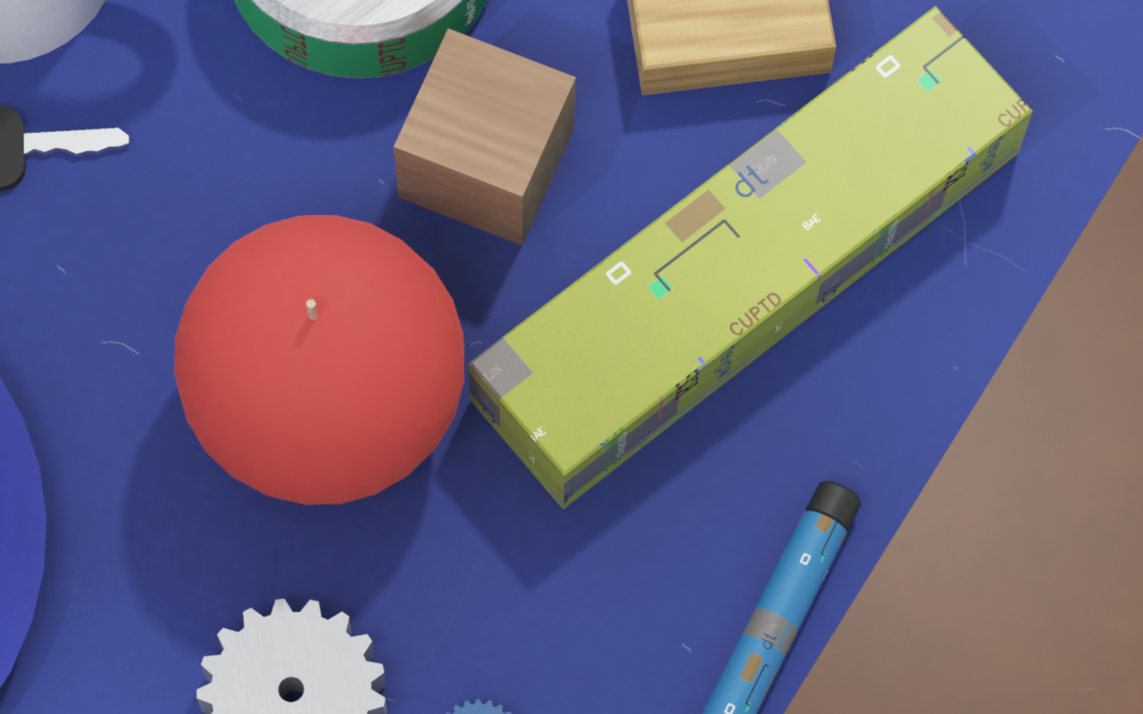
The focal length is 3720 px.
Q: depth of the block located at (485, 136)
A) 347mm B) 1093mm C) 509mm D) 746mm
A: B
Q: Is it more than 2000mm from the camera to the spot at (626, 299)?
A) No B) Yes
A: A
Q: How far off is the box located at (747, 256) from whoever took this picture?
A) 598mm B) 328mm C) 180mm D) 1088mm
A: D
Q: Calculate the distance from the block located at (485, 136) to the box located at (747, 256).
A) 85mm B) 53mm
A: A
Q: Of the spot at (337, 472) and the spot at (985, 426), which lies nearer to the camera?
A) the spot at (337, 472) B) the spot at (985, 426)
A: A
Q: please estimate depth for the spot at (479, 236)
A) 1127mm B) 1680mm
A: A
